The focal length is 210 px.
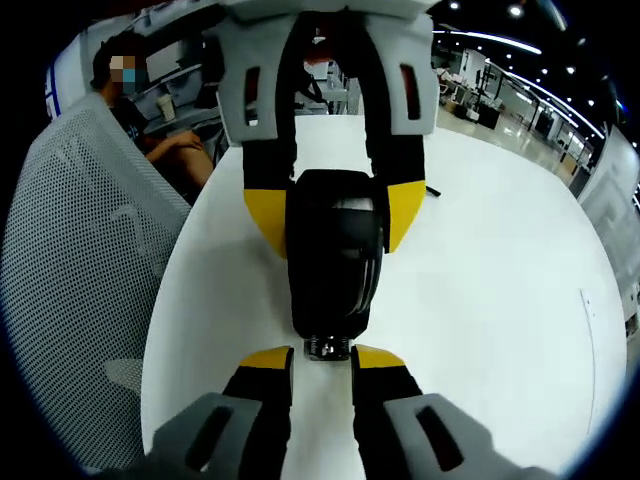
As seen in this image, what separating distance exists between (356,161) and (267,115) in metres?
0.213

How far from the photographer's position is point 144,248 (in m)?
0.155

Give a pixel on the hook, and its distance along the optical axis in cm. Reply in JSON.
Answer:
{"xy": [328, 347], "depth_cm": 11.5}

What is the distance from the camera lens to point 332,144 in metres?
0.297

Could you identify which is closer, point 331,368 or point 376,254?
point 376,254

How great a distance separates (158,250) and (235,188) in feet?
0.378

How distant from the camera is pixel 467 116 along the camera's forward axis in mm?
3021

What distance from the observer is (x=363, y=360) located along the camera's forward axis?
3.42 inches

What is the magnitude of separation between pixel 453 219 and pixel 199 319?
268 mm

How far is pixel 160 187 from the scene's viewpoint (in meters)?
0.178

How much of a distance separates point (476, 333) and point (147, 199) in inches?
13.24

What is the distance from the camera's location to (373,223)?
0.090 meters

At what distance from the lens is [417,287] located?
0.158 meters

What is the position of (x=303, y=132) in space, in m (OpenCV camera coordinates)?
(-0.036, -0.196, 0.325)

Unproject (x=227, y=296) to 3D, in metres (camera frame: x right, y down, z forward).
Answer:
(-0.075, 0.039, 0.149)

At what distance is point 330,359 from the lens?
116 mm

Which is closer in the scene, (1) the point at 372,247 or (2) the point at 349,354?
(1) the point at 372,247

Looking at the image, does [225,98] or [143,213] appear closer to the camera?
[225,98]
